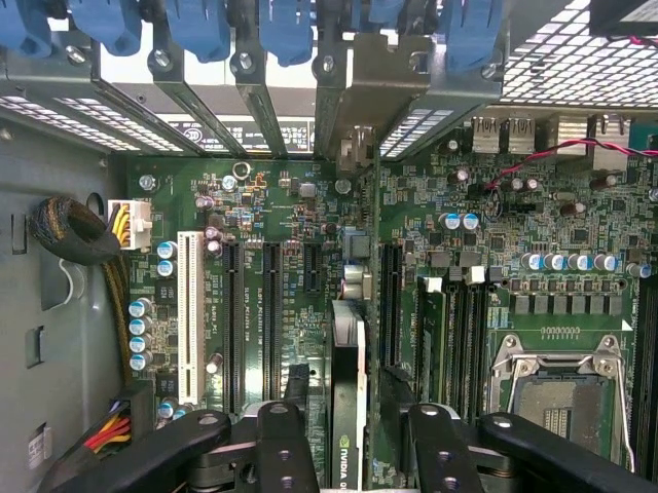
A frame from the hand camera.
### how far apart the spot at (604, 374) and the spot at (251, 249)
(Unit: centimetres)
20.3

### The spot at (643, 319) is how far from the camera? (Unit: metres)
0.220

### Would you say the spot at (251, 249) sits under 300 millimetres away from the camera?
Yes

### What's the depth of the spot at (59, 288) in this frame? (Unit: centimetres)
16.3

